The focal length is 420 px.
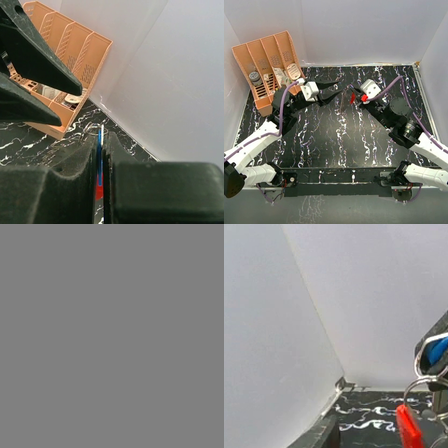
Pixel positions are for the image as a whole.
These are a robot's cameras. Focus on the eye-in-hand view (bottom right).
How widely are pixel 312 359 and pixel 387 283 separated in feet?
0.809

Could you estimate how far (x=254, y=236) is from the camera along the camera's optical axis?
82.4 centimetres

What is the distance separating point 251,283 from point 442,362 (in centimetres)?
69.2

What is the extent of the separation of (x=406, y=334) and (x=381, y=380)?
0.160m

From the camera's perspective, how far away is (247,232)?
81.1 cm

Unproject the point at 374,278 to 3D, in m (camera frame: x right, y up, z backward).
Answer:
(0.075, 0.109, -0.820)

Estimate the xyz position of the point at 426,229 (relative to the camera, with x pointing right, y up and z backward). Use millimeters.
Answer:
(150, 177, -708)

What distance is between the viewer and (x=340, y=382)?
39.83 inches

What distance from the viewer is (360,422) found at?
828 millimetres

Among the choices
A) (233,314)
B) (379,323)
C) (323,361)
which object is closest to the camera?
(233,314)

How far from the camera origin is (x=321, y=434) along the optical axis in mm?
128

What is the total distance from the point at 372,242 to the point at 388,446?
0.366 metres

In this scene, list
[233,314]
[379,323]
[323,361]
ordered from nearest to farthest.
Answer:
[233,314], [379,323], [323,361]

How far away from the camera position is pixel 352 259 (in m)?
0.823

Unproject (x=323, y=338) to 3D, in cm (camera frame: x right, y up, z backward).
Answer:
(-2.5, -0.7, -97.1)

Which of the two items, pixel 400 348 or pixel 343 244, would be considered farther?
pixel 400 348

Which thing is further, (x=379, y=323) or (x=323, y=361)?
(x=323, y=361)

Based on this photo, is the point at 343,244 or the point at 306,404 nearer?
the point at 343,244

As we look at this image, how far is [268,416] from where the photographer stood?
2.731ft

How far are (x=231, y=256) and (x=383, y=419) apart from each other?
0.405m

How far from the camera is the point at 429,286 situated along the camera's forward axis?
0.764 m

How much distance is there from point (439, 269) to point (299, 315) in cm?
32.0

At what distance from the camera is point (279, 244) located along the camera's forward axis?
2.860 feet
